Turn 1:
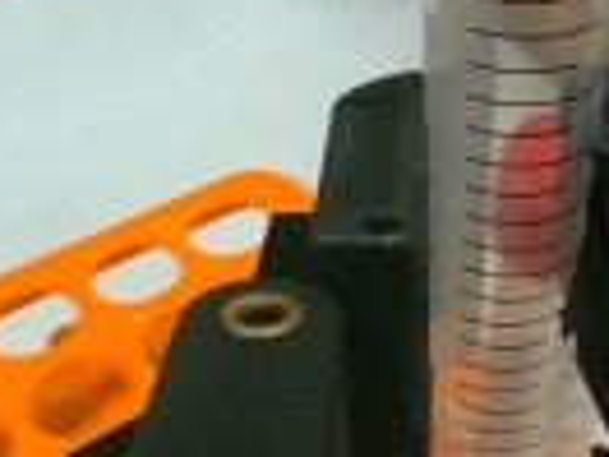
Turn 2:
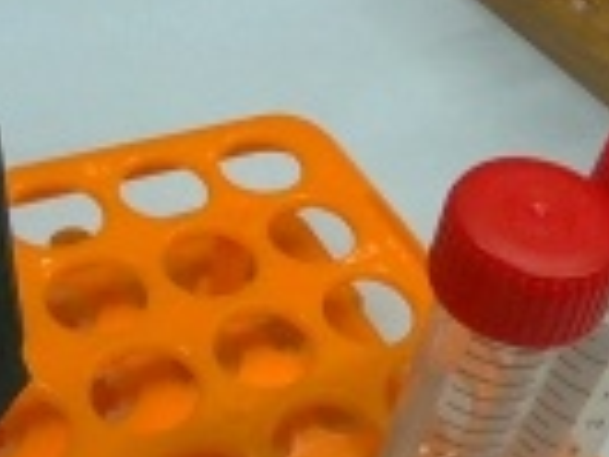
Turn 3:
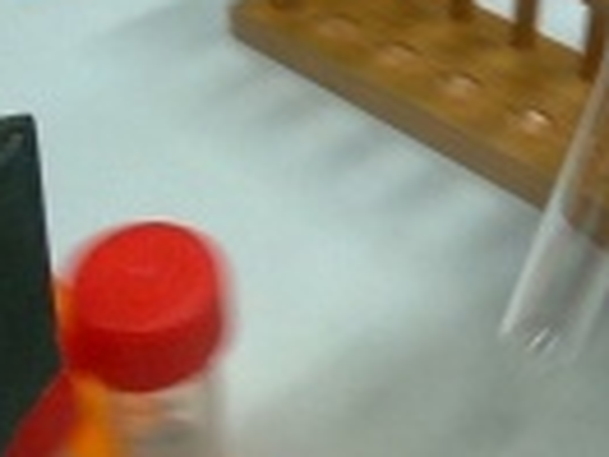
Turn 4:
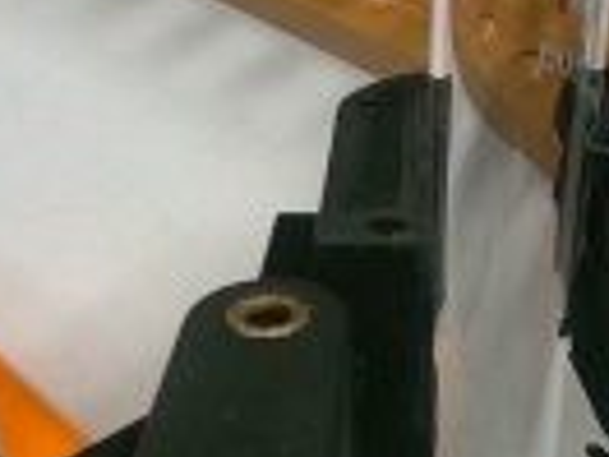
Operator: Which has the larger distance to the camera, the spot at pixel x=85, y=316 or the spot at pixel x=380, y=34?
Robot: My answer is the spot at pixel x=380, y=34.
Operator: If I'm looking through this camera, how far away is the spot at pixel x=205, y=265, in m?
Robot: 0.254 m, roughly.
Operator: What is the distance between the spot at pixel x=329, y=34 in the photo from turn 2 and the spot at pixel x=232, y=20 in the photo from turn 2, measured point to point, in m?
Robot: Straight line: 0.034 m.
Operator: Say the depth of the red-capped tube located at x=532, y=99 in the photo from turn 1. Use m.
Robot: It's 0.072 m away.
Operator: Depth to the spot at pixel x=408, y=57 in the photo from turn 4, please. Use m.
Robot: 0.286 m or so.
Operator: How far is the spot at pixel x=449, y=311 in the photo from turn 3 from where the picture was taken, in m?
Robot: 0.288 m or so.
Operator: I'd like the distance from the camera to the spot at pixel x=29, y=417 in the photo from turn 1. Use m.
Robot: Somewhere near 0.189 m.
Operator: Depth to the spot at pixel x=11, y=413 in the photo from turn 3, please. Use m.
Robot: Depth: 0.088 m.
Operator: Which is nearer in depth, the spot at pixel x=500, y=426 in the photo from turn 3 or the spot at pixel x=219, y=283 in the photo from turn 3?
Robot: The closer one is the spot at pixel x=219, y=283 in the photo from turn 3.
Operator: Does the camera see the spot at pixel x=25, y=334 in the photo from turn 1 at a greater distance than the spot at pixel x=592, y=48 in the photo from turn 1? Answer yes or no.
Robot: yes
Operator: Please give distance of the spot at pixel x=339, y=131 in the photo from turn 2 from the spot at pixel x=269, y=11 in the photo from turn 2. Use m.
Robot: About 0.068 m, straight-line.
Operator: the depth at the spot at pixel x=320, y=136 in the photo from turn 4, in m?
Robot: Around 0.283 m.
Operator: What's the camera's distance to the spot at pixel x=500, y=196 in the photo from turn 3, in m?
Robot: The spot at pixel x=500, y=196 in the photo from turn 3 sits about 0.323 m away.
